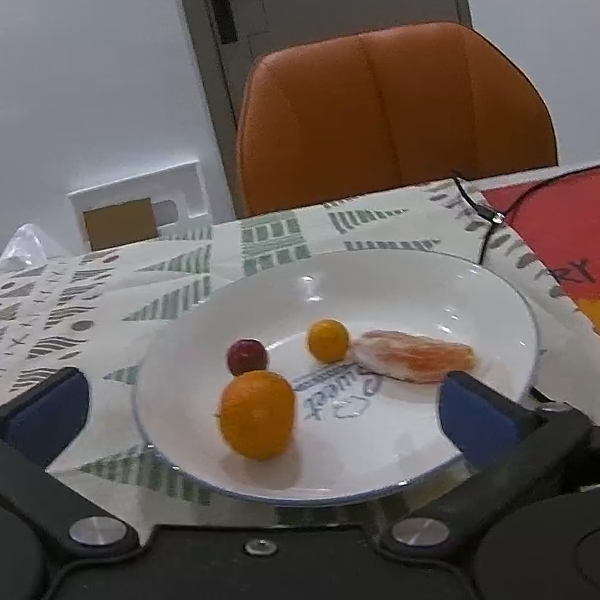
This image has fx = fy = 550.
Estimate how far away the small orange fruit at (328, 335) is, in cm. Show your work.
Real size ≈ 2.5 cm
Edges: (328, 319), (328, 364)
Apparent size = 364 − 319 = 45 px
Depth = focal length × real size ÷ apparent size = 550 × 2.5 ÷ 45 = 30.6 cm
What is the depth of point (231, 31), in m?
1.613
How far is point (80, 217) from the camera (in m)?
1.780
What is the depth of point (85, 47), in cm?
162.6
